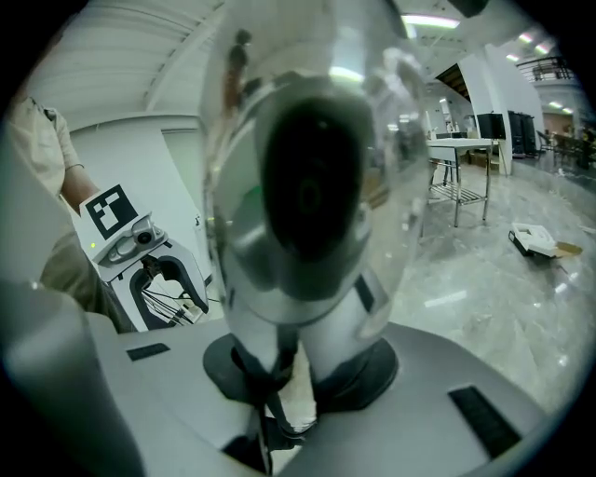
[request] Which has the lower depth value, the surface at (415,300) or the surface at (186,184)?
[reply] the surface at (415,300)
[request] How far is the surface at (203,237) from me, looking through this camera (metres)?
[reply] around 1.91 m
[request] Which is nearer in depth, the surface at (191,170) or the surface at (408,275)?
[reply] the surface at (408,275)
